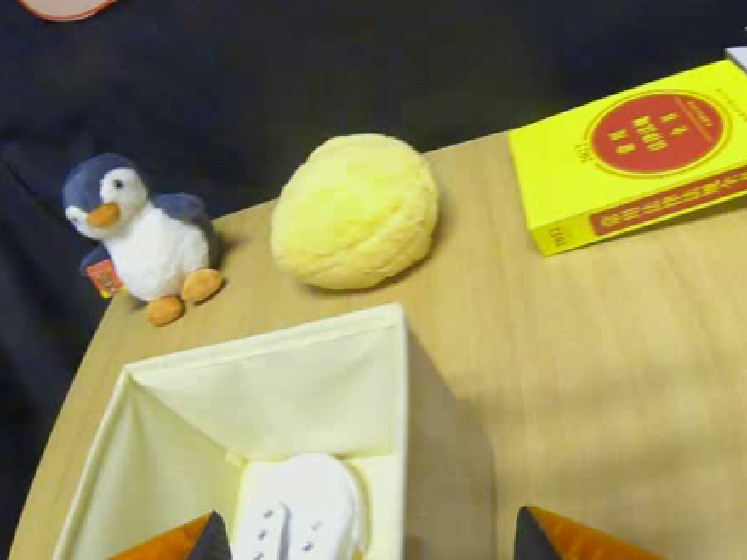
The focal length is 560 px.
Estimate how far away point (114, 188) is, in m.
0.541
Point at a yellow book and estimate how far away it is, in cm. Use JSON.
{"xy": [691, 140], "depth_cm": 40.5}
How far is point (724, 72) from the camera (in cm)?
43.3
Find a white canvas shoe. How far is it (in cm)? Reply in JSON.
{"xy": [298, 543], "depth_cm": 31.3}
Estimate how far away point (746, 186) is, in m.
0.374
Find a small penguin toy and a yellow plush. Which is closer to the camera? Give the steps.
Small penguin toy: at (153, 234), depth ~ 58.5 cm
Yellow plush: at (358, 200), depth ~ 46.2 cm
Comparison: 46.2 < 58.5
Answer: yellow plush
